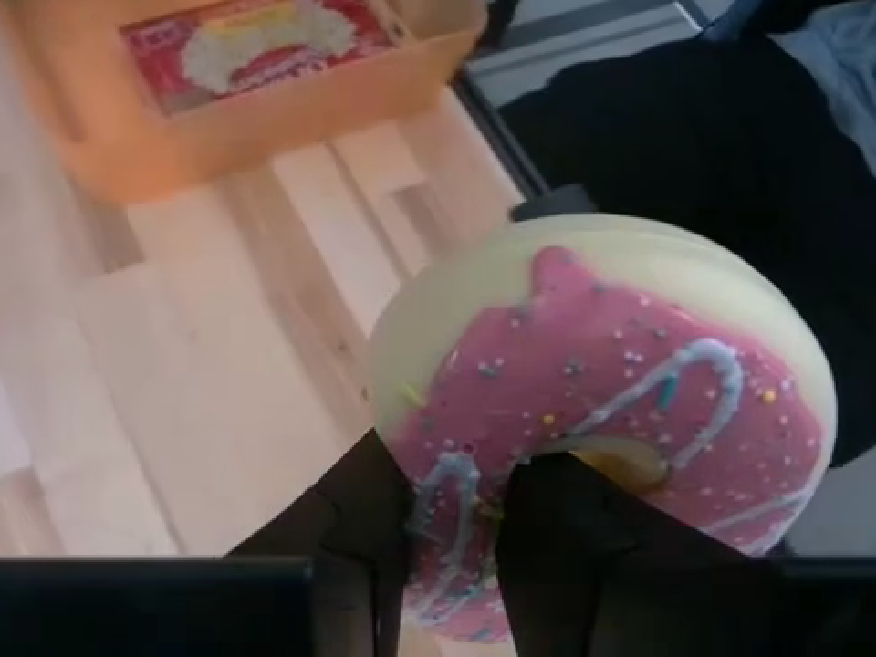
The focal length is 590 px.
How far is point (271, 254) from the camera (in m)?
0.345
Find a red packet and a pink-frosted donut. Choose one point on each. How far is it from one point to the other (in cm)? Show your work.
Red packet: pixel (254, 44), depth ~ 37.6 cm
Pink-frosted donut: pixel (608, 365), depth ~ 7.3 cm
Gap in the image plane ~ 22.2 cm
Depth gap = 37.6 - 7.3 = 30.3 cm
Straight-line distance = sqrt(gap in the image plane**2 + depth gap**2) = sqrt(22.2**2 + 30.3**2) = 37.6 cm
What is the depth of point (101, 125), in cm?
35.1
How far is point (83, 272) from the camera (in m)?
0.321
